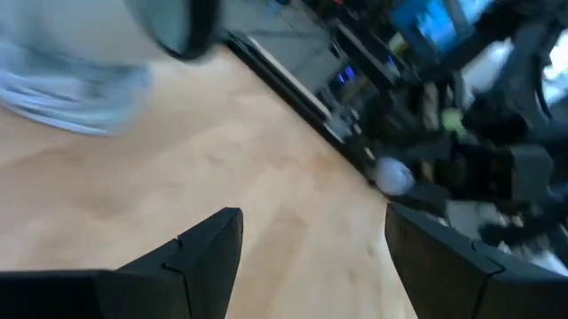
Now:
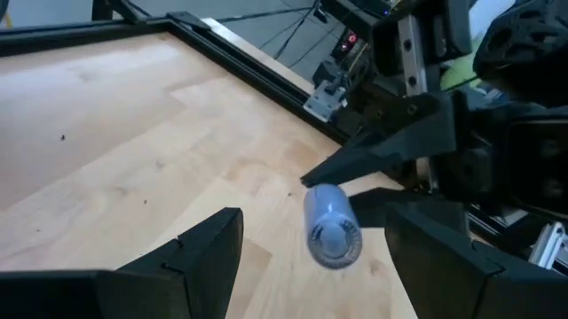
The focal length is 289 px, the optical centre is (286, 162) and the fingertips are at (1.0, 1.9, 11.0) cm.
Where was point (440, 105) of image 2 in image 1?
[443, 137]
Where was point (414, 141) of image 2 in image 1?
[427, 152]
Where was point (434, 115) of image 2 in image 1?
[440, 141]
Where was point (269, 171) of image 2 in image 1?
[301, 170]
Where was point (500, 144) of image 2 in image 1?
[469, 159]
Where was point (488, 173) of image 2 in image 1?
[463, 174]
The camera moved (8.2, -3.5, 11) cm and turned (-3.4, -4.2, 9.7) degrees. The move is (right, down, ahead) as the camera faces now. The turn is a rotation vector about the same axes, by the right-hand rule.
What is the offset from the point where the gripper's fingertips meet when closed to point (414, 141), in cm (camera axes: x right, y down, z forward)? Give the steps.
In image 1: (427, 152)
Lens distortion: small, but the point shifts too little to triangulate reliably
Depth by eye ≈ 14.3 cm
Right of the camera = (x - centre x) * depth / focal length = (414 - 286) * 14.3 / 289 = 6.3 cm
Down from the camera = (y - centre y) * depth / focal length = (141 - 162) * 14.3 / 289 = -1.0 cm
From the fingertips = (right, down, depth) - fingertips = (6.3, -1.0, 14.3) - (1.0, 1.9, 11.0) = (5.3, -2.9, 3.3) cm
Would closing now pinch that exact spot? no
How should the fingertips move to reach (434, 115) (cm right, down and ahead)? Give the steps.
In image 1: (440, 141)
Lens distortion: small, but the point shifts too little to triangulate reliably
Depth by eye ≈ 14.0 cm
Right of the camera = (x - centre x) * depth / focal length = (434 - 286) * 14.0 / 289 = 7.2 cm
Down from the camera = (y - centre y) * depth / focal length = (115 - 162) * 14.0 / 289 = -2.3 cm
From the fingertips = (right, down, depth) - fingertips = (7.2, -2.3, 14.0) - (1.0, 1.9, 11.0) = (6.2, -4.2, 3.0) cm
Would closing now pinch that exact spot? no
